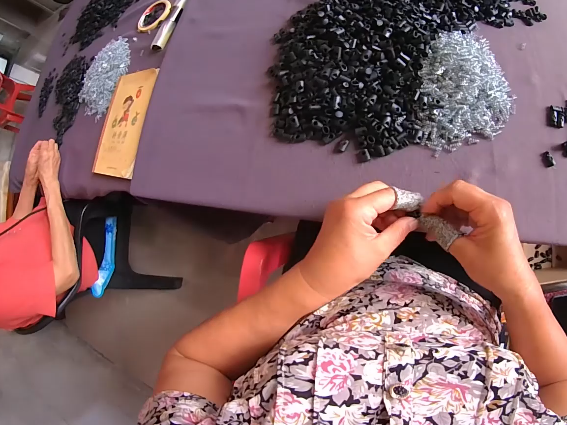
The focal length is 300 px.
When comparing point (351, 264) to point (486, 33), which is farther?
point (486, 33)

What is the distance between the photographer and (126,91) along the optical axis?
0.521 meters

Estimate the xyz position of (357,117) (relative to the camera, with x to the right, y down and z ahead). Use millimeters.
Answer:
(85, -113, 337)

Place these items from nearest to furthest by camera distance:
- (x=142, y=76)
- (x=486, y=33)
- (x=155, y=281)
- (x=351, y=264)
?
(x=351, y=264)
(x=486, y=33)
(x=142, y=76)
(x=155, y=281)

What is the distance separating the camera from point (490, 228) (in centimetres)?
20.8

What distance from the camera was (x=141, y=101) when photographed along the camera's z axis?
50.1 cm

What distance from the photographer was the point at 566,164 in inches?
10.00

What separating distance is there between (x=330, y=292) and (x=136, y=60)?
2.063 feet

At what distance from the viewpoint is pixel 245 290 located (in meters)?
0.427

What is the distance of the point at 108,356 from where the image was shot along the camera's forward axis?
1.126 meters

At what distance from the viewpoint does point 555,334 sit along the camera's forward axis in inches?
7.98

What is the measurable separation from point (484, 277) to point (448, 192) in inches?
3.40

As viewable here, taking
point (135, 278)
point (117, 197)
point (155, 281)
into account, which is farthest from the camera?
point (155, 281)

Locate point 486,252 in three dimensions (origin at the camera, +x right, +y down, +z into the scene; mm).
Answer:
(171, 35, 213)

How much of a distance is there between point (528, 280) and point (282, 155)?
0.314 meters

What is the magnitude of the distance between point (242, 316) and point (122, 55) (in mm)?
625

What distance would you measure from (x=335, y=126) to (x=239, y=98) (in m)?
0.149

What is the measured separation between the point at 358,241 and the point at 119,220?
0.772 meters

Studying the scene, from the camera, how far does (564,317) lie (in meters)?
0.528

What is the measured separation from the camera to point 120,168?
498 mm

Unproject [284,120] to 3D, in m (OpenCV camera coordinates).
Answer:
(-0.002, -0.117, 0.376)

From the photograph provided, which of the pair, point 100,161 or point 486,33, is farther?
point 100,161
